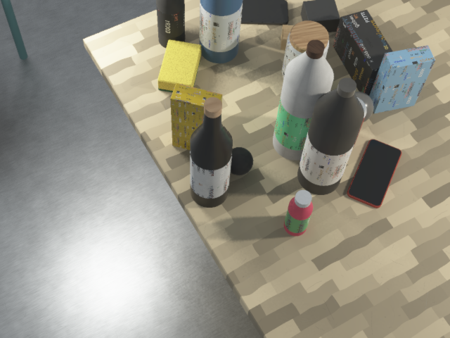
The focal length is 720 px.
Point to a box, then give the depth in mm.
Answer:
[321, 13], 1623 mm

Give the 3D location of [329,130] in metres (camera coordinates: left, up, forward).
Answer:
(-0.180, 0.066, 1.247)

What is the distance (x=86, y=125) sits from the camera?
92.87 inches

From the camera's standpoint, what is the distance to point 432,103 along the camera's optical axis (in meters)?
1.569

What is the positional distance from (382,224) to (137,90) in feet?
1.919

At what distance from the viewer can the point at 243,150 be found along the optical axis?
1429 mm

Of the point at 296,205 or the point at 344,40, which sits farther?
the point at 344,40

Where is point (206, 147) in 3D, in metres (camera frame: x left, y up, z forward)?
(0.032, 0.037, 1.247)

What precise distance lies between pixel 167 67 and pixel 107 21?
1121mm

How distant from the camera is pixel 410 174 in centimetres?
147.9

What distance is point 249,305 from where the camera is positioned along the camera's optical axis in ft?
4.360

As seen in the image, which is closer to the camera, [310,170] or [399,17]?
[310,170]

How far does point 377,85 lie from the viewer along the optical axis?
4.912 ft

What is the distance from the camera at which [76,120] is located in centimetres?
236.8

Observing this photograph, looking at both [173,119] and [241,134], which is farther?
[241,134]

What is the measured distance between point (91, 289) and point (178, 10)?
0.933 meters

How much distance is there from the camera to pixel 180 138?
4.775 ft

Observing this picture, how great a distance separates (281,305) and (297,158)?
31.4cm
